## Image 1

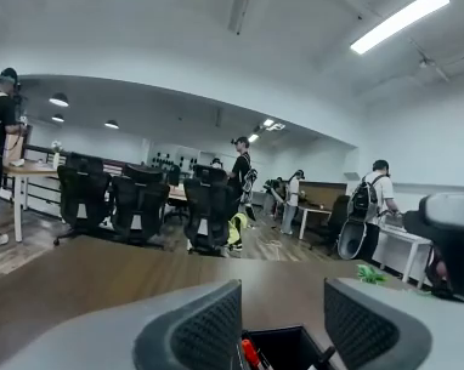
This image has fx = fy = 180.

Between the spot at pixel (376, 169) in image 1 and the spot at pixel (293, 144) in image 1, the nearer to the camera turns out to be the spot at pixel (376, 169) in image 1.
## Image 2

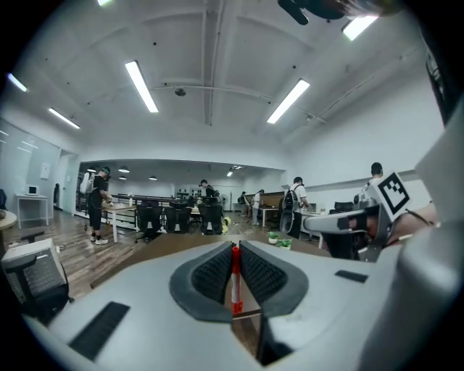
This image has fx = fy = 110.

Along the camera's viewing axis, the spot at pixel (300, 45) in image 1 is 8.0 ft out.
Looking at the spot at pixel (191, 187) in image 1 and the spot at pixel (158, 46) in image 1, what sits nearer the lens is the spot at pixel (191, 187) in image 1.
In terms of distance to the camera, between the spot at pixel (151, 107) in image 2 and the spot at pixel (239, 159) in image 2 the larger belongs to the spot at pixel (239, 159) in image 2.
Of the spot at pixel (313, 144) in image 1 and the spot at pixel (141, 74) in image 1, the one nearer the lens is the spot at pixel (141, 74) in image 1.
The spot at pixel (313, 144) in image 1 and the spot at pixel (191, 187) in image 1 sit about 12.9 ft from each other.
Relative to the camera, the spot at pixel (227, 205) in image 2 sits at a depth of 17.1 ft.
